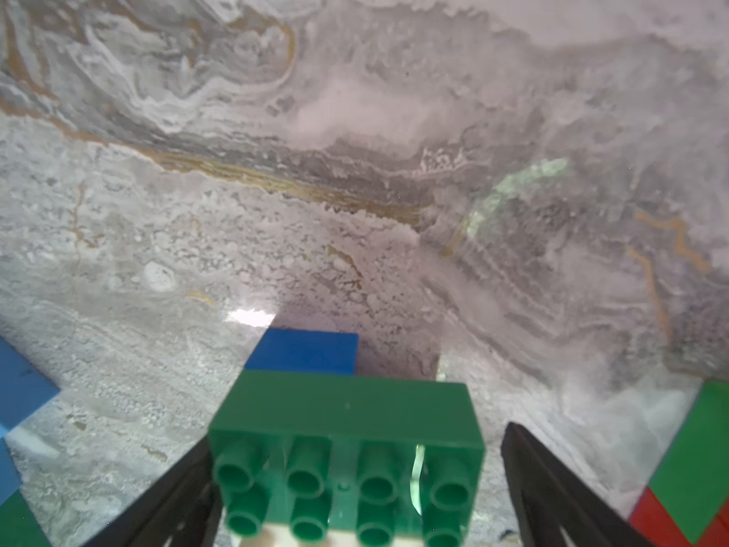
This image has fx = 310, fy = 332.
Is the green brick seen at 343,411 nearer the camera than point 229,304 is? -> Yes.
